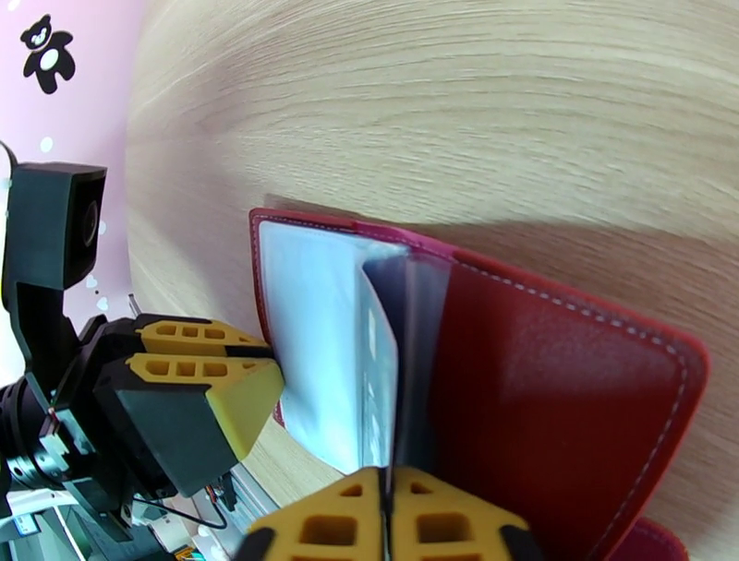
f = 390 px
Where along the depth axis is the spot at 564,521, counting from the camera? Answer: I'd estimate 7.6 centimeters.
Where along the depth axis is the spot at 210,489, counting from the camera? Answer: I'd estimate 33.3 centimeters.
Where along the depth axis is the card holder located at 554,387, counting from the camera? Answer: I'd estimate 7.7 centimeters.
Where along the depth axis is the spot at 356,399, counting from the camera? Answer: I'd estimate 12.5 centimeters.
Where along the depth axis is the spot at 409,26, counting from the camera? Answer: I'd estimate 8.7 centimeters.
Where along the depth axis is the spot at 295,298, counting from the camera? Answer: I'd estimate 13.8 centimeters.
